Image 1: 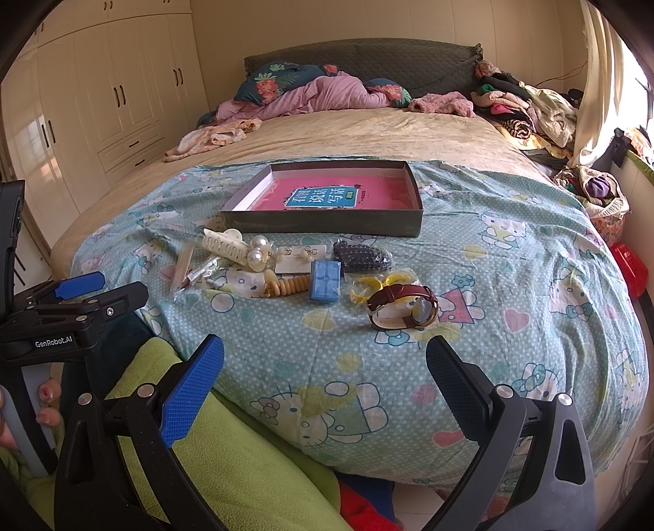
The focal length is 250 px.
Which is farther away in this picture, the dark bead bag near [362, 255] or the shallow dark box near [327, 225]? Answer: shallow dark box
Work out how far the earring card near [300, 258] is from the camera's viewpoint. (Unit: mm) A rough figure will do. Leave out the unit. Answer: 314
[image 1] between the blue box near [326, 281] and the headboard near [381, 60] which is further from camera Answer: headboard
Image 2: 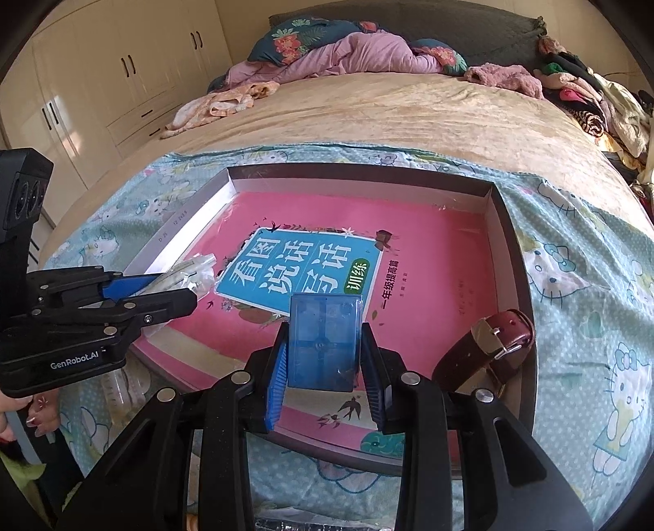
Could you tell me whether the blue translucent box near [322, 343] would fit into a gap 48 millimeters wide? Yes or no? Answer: Yes
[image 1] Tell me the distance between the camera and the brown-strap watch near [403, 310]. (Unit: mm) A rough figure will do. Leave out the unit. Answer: 256
